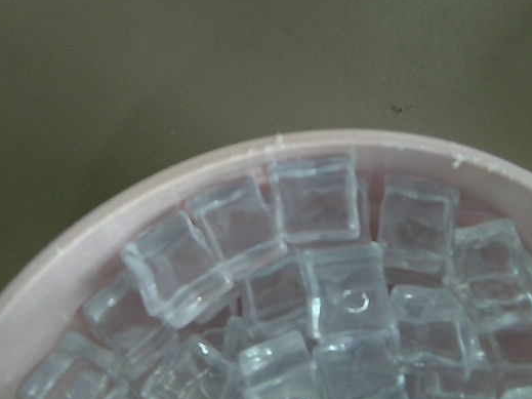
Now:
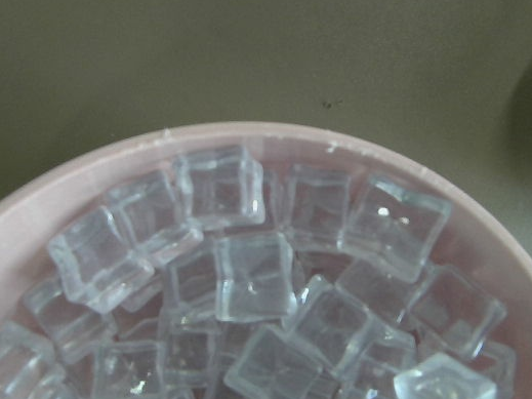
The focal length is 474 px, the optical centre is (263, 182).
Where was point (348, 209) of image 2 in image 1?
[452, 226]
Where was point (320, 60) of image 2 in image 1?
[390, 61]
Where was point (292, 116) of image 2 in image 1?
[359, 120]
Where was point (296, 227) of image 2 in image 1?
[395, 244]
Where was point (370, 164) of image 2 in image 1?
[492, 181]
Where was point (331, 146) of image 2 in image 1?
[456, 159]
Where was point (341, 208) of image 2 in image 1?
[444, 225]
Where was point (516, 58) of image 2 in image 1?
out of view
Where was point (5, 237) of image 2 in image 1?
[90, 247]
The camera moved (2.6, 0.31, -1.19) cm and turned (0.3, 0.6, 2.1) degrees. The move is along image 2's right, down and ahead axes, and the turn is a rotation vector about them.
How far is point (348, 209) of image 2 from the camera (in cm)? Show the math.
Match in image 1: (452, 226)
Lens distortion: small
With the camera's turn undone = (452, 226) rotated by (-0.3, -0.6, -2.1) degrees = (448, 221)
Parallax in x = 448 - 348 = 100 px
Pixels from centre = 448 - 263 = 185 px
Depth = (focal length × move right - pixels from centre × move ahead) / parallax = (474 × 2.6 - 185 × (-1.19)) / 100 = (1232.4 - (-220.15)) / 100 = 1452.55 / 100 = 14.5 cm
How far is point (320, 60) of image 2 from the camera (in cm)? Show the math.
Match in image 1: (390, 61)
Lens distortion: small
With the camera's turn undone = (390, 61) rotated by (-0.3, -0.6, -2.1) degrees = (380, 60)
Parallax in x = 380 - 320 = 60 px
Pixels from centre = 380 - 263 = 117 px
Depth = (focal length × move right - pixels from centre × move ahead) / parallax = (474 × 2.6 - 117 × (-1.19)) / 60 = (1232.4 - (-139.23)) / 60 = 1371.63 / 60 = 22.9 cm
